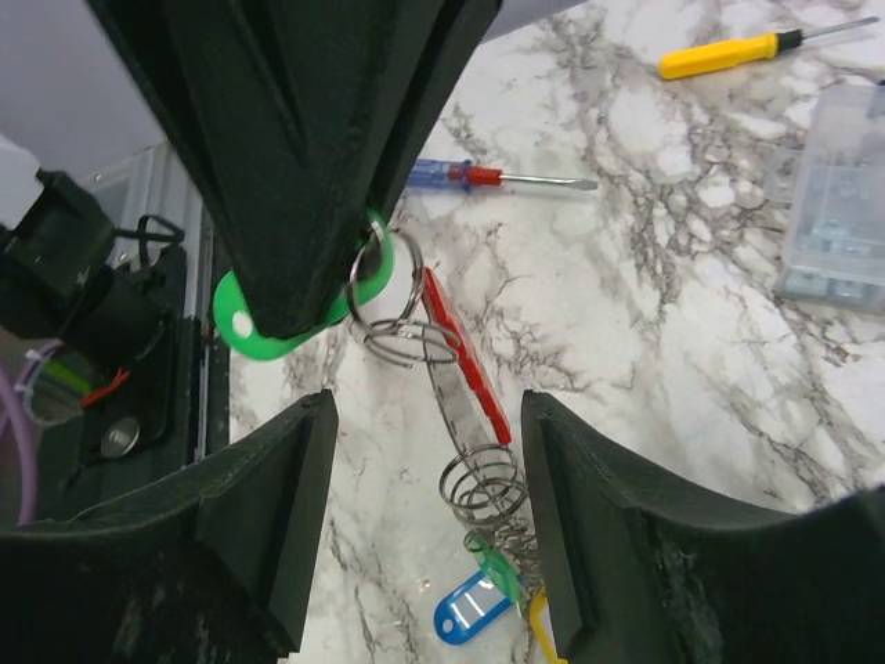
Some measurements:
1. Should the TCP slide left or right to align with the yellow-handled screwdriver?
(A) right
(B) left
A
2. Operator question: is the green tag near 231,314 on the right of the gripper?
(A) No
(B) Yes
A
3. What's the approach distance from the fingertips to the yellow-handled screwdriver?
(A) 17 centimeters
(B) 35 centimeters
(C) 8 centimeters
(D) 73 centimeters
B
